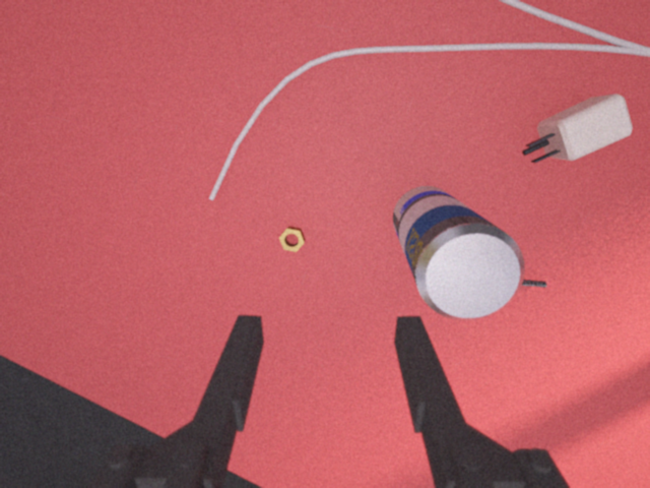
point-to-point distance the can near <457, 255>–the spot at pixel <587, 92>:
20.0 centimeters.
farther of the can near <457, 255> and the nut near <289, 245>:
The nut.
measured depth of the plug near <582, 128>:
23.9 centimeters.
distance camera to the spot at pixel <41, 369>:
38.9 centimeters.
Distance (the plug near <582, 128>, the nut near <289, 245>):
23.2 centimeters.
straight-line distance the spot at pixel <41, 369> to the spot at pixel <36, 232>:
16.2 centimeters.
